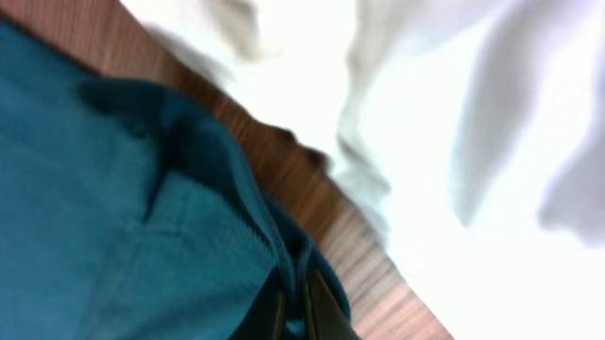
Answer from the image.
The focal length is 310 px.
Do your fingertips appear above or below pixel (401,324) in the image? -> above
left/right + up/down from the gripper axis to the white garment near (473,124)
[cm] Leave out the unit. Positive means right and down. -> 4.5, -4.9
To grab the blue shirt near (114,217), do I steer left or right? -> left
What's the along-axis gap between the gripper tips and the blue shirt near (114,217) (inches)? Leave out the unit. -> 1.7
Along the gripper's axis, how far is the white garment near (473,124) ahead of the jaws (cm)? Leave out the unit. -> 0.6
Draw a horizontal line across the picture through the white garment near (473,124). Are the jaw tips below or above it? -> below
